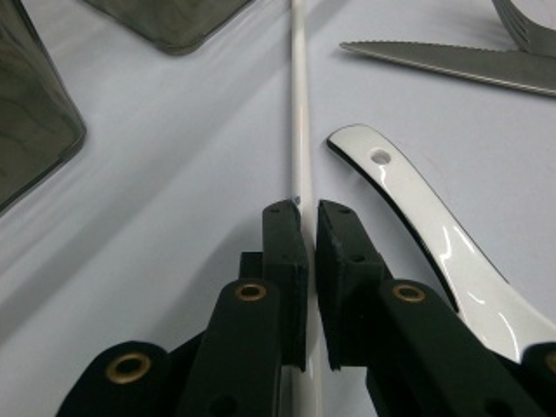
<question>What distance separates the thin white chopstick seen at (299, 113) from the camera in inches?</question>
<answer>It's about 5.4 in away.</answer>
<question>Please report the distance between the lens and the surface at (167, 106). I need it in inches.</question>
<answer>Maybe 5.3 in.</answer>
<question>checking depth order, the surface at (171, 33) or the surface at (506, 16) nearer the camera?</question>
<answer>The surface at (171, 33) is closest.</answer>
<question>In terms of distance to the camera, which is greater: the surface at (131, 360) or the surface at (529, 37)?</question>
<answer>The surface at (529, 37) is farther.</answer>
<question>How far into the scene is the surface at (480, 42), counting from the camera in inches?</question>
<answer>6.5 in, roughly.</answer>
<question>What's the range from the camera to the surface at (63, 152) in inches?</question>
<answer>Close to 4.7 in.</answer>
